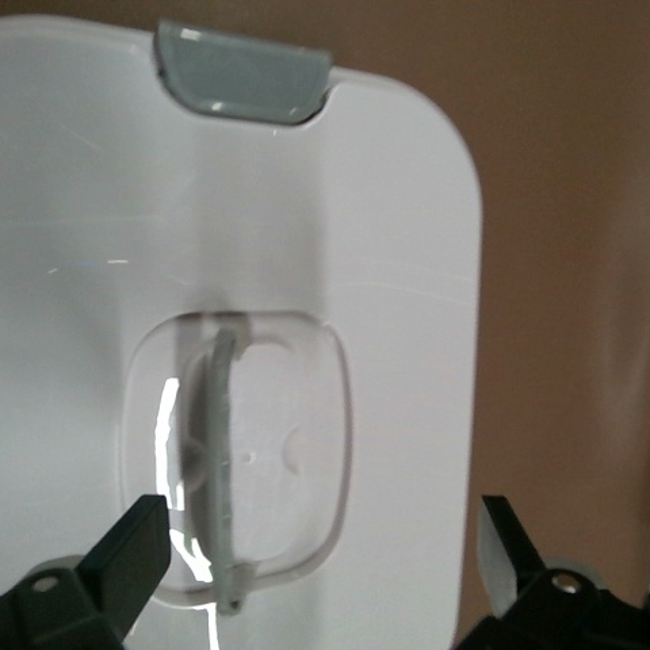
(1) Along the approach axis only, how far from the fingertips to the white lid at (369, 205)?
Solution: around 9.1 centimetres
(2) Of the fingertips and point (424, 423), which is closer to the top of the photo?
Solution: point (424, 423)
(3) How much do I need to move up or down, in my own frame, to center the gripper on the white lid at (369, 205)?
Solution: 11.3 centimetres up
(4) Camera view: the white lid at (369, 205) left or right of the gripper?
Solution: right
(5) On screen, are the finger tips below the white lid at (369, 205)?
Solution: yes
